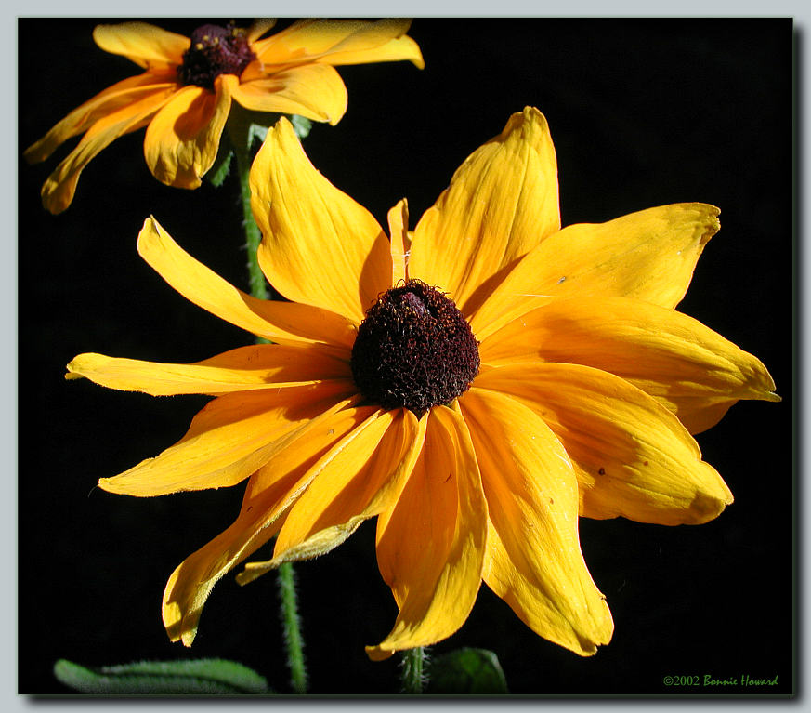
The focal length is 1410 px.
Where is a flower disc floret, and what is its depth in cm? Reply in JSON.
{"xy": [414, 349], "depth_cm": 19.9}
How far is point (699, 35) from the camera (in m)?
0.233
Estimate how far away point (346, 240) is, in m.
0.220
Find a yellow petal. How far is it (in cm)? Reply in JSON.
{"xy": [638, 353], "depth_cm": 19.9}
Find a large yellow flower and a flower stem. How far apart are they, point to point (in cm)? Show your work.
Large yellow flower: pixel (447, 387), depth ≈ 20.1 cm
Flower stem: pixel (260, 292), depth ≈ 24.1 cm
Difference across the image ≈ 3.4 cm
Depth difference = 24.1 − 20.1 = 4.0 cm
Straight-line distance = √(difference across the image² + depth difference²) = √(3.4² + 4.0²) = 5.2 cm
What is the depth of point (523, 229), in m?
0.217
